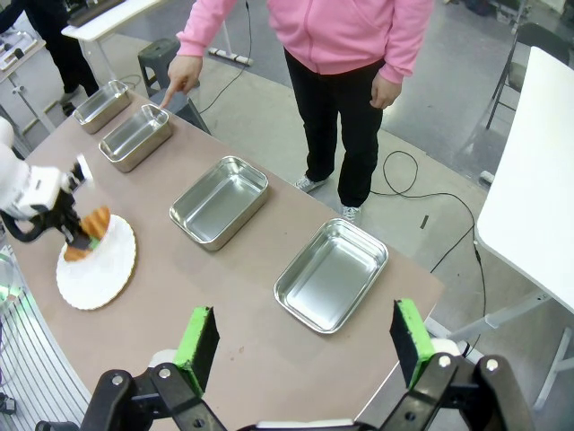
Prompt: what depth is the spot at pixel (141, 146) at
Measure in inches.
Response: 28.6 inches

Prompt: what depth is the rectangular steel pans at (330, 274) at
Measure in inches.
Response: 22.6 inches

Prompt: what depth is the spot at pixel (559, 216) at
Measure in inches.
Response: 22.5 inches

Prompt: what depth is the spot at pixel (298, 137) at
Measure in inches.
Response: 70.6 inches

Prompt: what depth is the spot at pixel (128, 365) at
Measure in inches.
Response: 21.3 inches

Prompt: what depth is the spot at pixel (382, 183) at
Measure in inches.
Response: 65.0 inches

Prompt: I'd like the distance from the camera to the spot at pixel (368, 230). Measure in inches.
Response: 60.2 inches

Prompt: Would you say the spot at pixel (282, 385) lies more than 9.2 inches from where the camera is? Reply YES or NO.
Response: YES

